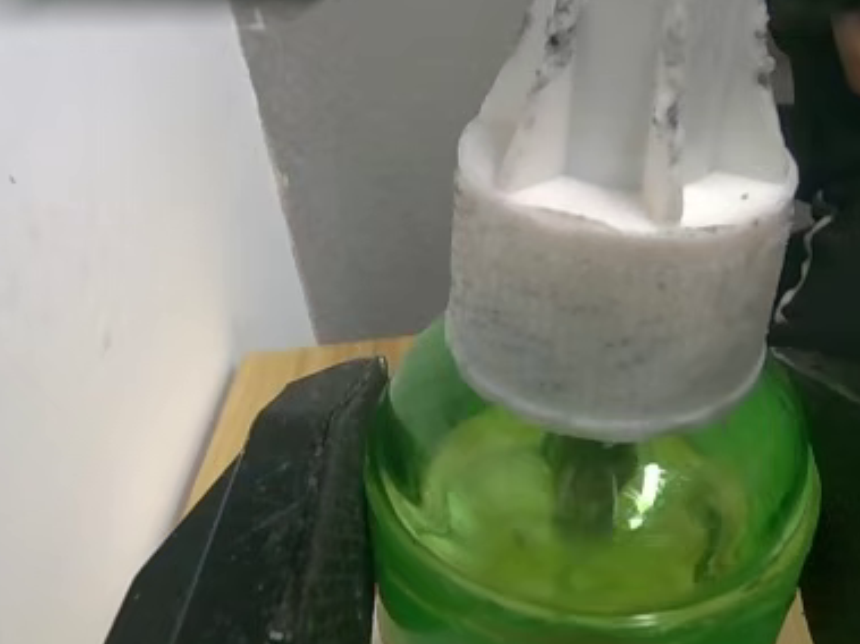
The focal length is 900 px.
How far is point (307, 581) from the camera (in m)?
0.061
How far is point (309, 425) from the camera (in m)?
0.076
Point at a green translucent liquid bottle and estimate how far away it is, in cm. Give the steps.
Position in the image: (586, 595)
Edge pixels: (375, 538), (795, 581)
Span in the image = √((795 - 375)² + (581 - 538)²) = 422 px
Actual span ≈ 3.5 cm
Depth = focal length · actual span / span in the image = 900 · 3.5 / 422 = 7.5 cm
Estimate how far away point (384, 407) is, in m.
0.079
